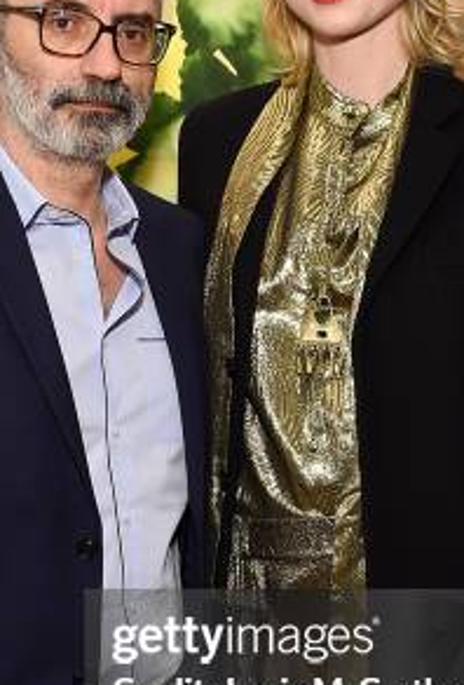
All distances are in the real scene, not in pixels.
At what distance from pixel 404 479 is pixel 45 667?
52cm

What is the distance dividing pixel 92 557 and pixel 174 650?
20 centimetres

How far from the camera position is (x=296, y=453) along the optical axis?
7.22ft

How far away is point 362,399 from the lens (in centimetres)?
217

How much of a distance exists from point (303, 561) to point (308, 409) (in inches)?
7.9

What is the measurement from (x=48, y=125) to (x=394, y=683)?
854 mm

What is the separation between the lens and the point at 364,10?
2.23 metres

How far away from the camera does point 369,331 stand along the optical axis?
217 cm

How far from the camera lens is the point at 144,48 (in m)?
2.15

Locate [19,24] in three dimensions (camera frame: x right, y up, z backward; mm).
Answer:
(-266, 397, -2114)

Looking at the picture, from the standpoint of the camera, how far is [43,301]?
6.72ft

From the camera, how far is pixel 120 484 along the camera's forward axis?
2106mm

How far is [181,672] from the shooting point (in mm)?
2192

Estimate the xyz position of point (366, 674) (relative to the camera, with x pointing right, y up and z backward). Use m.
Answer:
(0.18, -0.44, -2.21)

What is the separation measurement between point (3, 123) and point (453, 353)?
65 centimetres

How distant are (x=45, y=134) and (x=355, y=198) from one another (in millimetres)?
434

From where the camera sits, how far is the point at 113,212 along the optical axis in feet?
7.32

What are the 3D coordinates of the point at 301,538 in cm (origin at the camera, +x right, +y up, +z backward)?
(9, -26, -220)
